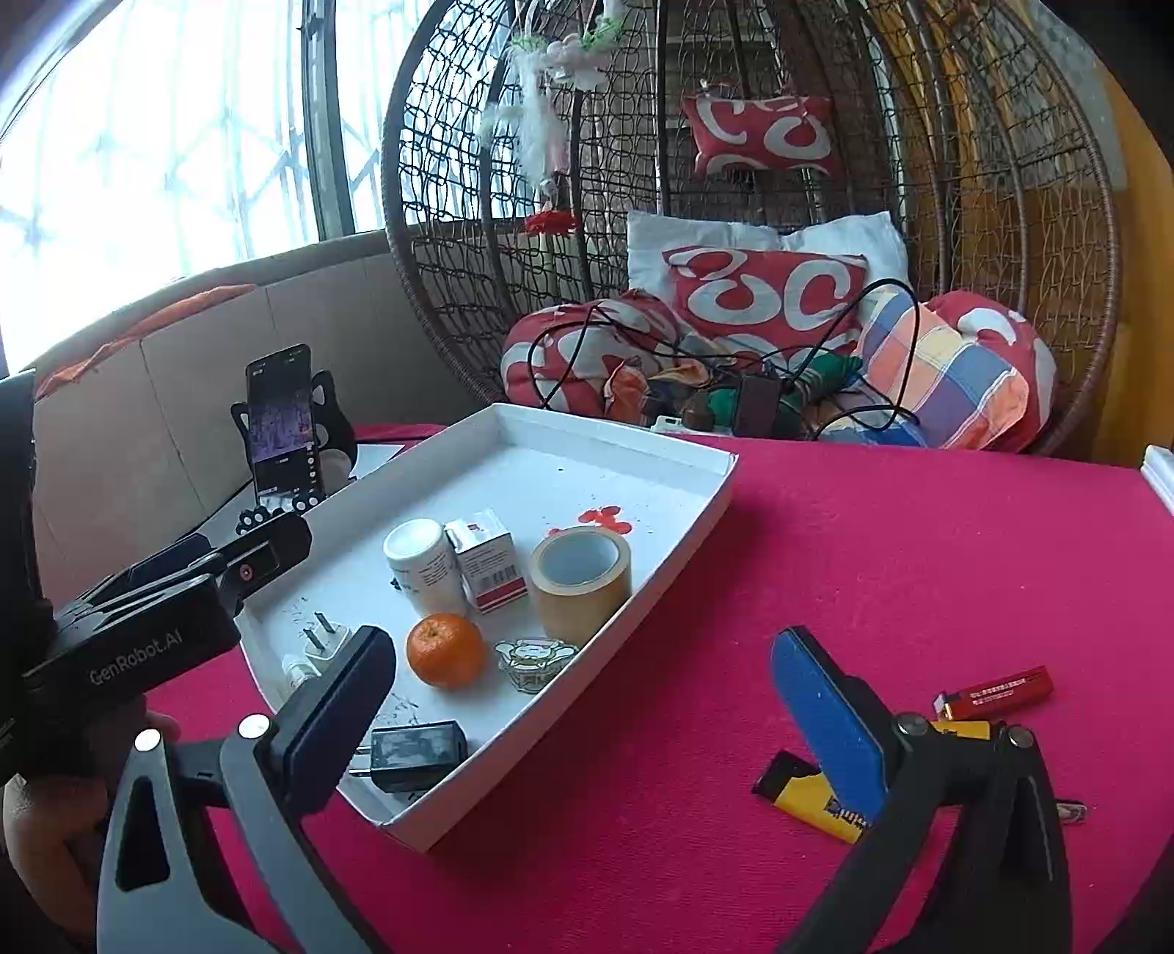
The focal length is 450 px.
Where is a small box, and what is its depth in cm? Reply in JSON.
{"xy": [489, 562], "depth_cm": 24.4}
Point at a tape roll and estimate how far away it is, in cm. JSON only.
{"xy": [580, 584], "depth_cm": 20.6}
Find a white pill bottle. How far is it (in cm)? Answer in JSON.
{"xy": [424, 566], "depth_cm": 22.3}
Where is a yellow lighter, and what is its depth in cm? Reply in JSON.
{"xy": [808, 797], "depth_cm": 13.2}
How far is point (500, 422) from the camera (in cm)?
44.0
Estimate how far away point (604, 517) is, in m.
0.325
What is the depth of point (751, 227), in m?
0.776
